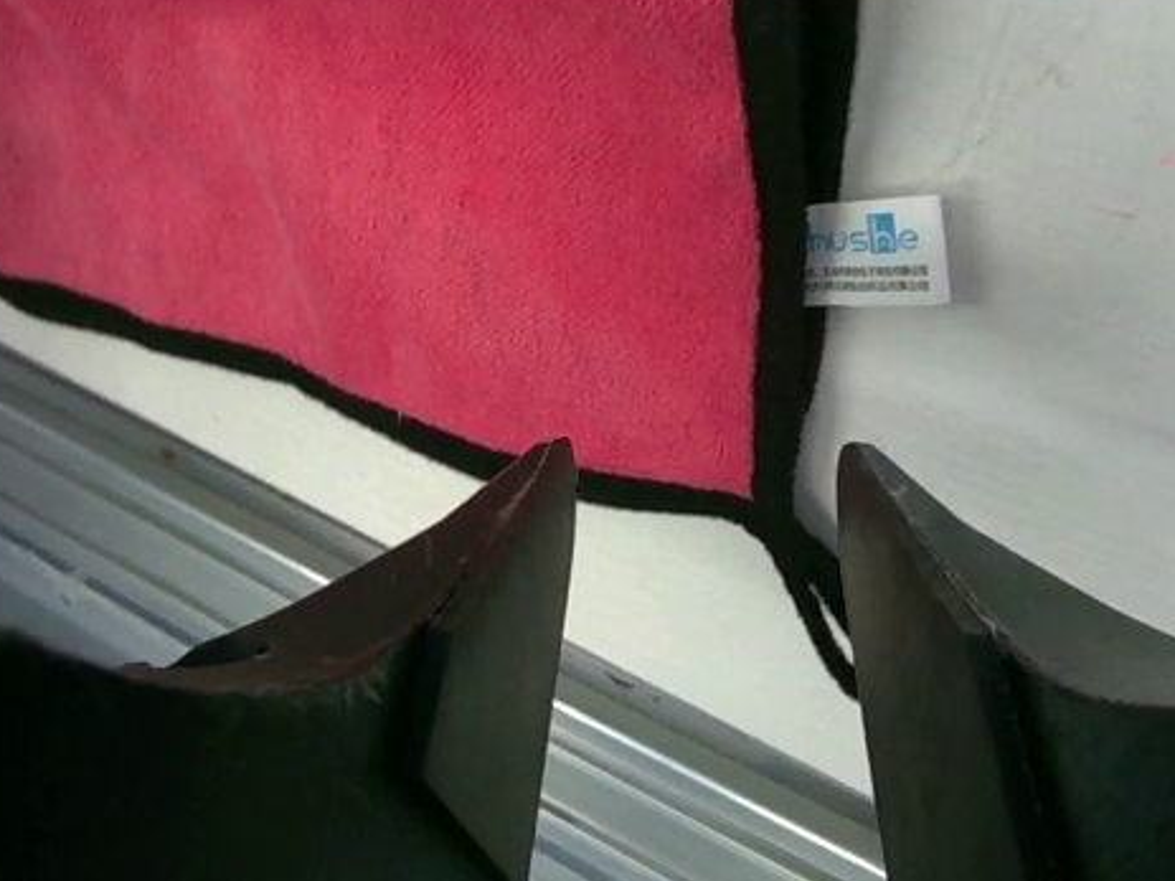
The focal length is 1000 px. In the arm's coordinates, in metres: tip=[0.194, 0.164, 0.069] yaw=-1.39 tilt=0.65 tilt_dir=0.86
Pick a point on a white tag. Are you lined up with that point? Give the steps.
White tag: at (876, 252)
Where the gripper would land if it went straight down: (846, 326)
Offset right in the image: about 0.006 m
Offset up in the image: about 0.017 m
Image right, in the arm's axes = (cos(yaw), sin(yaw)) = (cos(-1.39), sin(-1.39)) = (0.180, -0.984)
Image up, in the arm's axes = (-sin(yaw), cos(yaw)) = (0.984, 0.180)
Move = offset right * image right + offset up * image up = 0.006 * (0.180, -0.984) + 0.017 * (0.984, 0.180) = (0.018, -0.003) m
Goal = tip + move = (0.194, 0.164) + (0.018, -0.003) = (0.212, 0.161) m
Length of the move = sqrt(0.018^2 + (-0.003)^2) = 0.018 m
Lined up (within 0.02 m)? 0.018 < 0.02, so yes
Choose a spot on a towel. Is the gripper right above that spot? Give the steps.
Towel: at (442, 133)
Where the gripper would land if it went straight down: (846, 326)
Offset right in the image: about -0.094 m
Offset up in the image: about 0.033 m
Image right, in the arm's axes = (cos(yaw), sin(yaw)) = (cos(-1.39), sin(-1.39)) = (0.180, -0.984)
Image up, in the arm's axes = (-sin(yaw), cos(yaw)) = (0.984, 0.180)
Move = offset right * image right + offset up * image up = -0.094 * (0.180, -0.984) + 0.033 * (0.984, 0.180) = (0.016, 0.098) m
Goal = tip + move = (0.194, 0.164) + (0.016, 0.098) = (0.210, 0.262) m
Length of the move = sqrt(0.016^2 + 0.098^2) = 0.099 m
Lined up (within 0.02 m)? 0.099 >= 0.02, so no
